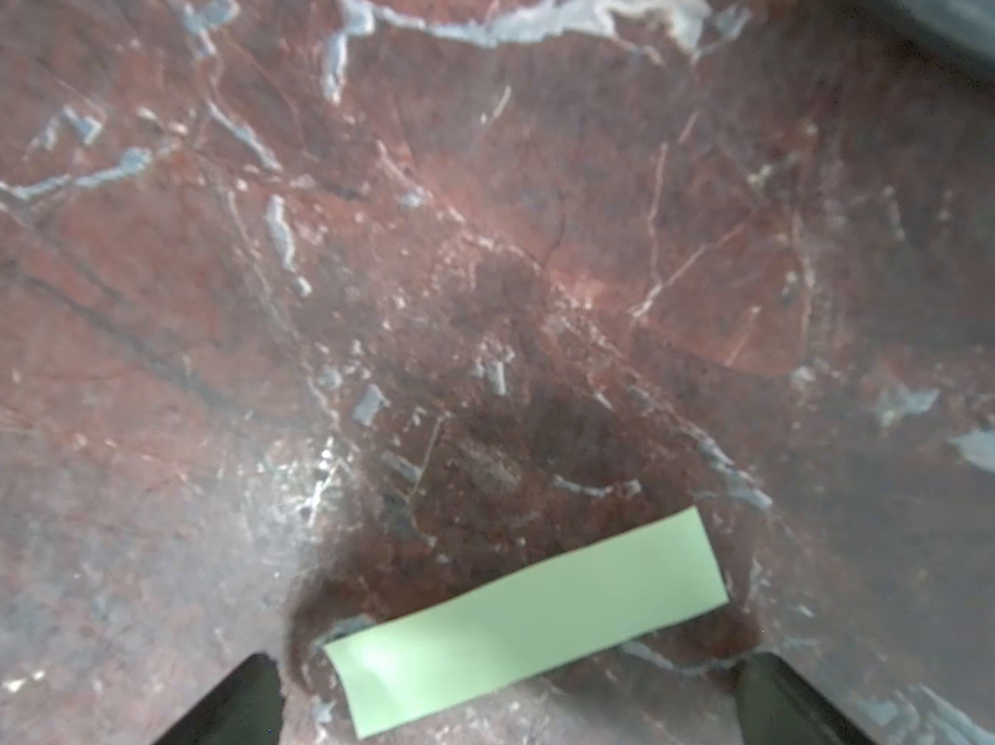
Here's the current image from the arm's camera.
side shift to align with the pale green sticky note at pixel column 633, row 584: 2 centimetres right
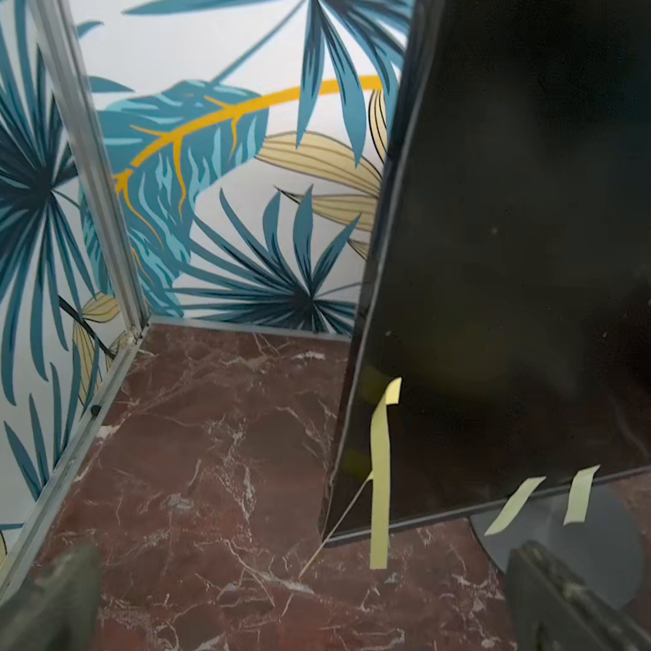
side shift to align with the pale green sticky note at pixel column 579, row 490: 24 centimetres right
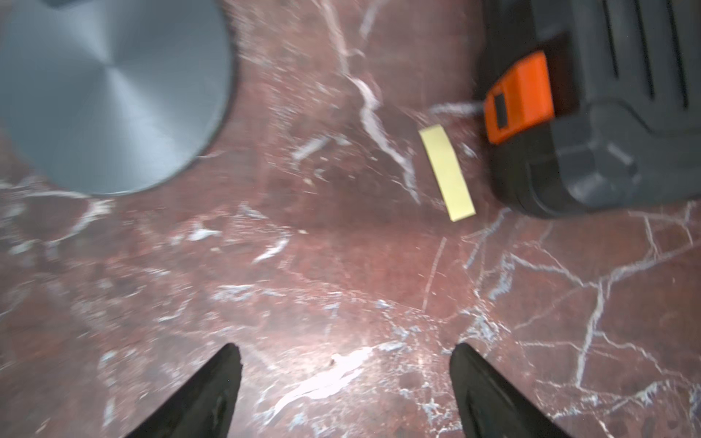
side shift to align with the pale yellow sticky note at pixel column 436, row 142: 8 centimetres right
